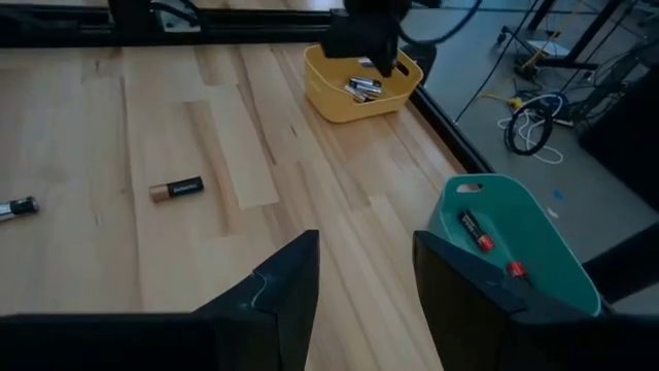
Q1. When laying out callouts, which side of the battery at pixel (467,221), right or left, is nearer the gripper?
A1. Left

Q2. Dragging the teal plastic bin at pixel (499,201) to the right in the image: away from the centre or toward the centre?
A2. Away from the centre

